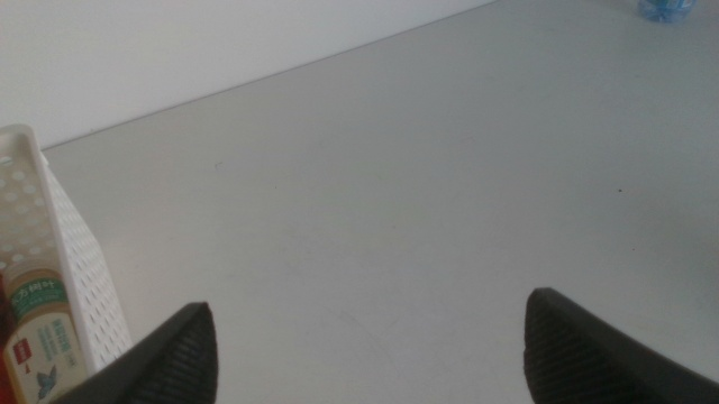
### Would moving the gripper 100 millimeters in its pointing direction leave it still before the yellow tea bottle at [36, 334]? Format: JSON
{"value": true}

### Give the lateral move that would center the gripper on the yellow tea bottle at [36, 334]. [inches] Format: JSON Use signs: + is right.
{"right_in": -9.3}

